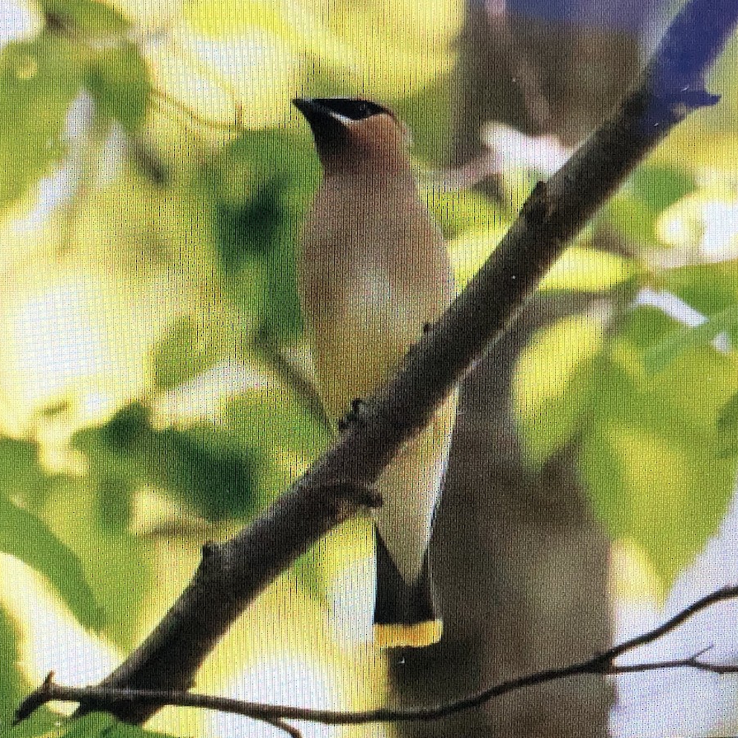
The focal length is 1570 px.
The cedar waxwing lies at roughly 458 millimetres from the camera.
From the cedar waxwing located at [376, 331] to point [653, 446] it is 85 millimetres.
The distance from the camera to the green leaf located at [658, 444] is 428 millimetres.
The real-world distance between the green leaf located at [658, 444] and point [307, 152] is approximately 126 millimetres.
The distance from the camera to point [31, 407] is 442 millimetres.
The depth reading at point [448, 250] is 432 millimetres.
